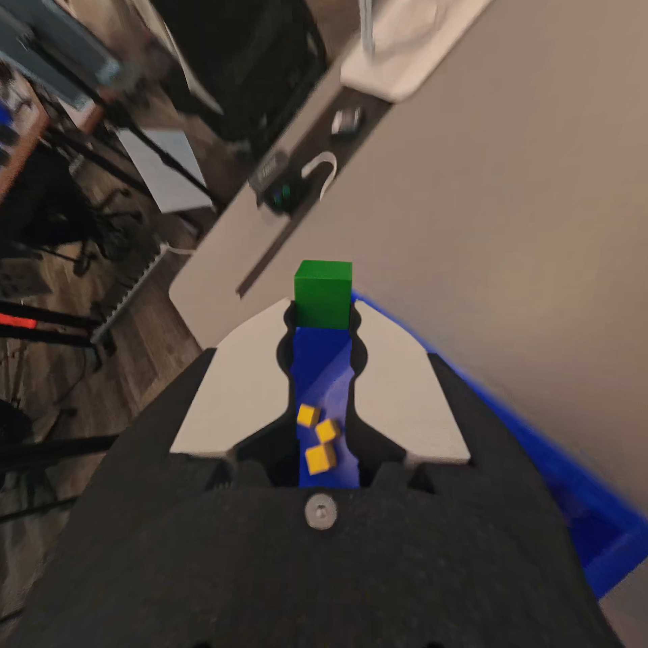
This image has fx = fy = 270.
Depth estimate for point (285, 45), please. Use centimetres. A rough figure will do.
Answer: Approximately 103 cm.
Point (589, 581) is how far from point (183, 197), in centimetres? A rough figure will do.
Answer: Approximately 188 cm.
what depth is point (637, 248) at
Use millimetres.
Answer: Roughly 256 mm.
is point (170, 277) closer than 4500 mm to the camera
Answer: yes
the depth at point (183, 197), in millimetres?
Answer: Somewhere near 1523 mm.
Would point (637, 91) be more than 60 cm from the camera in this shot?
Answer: no
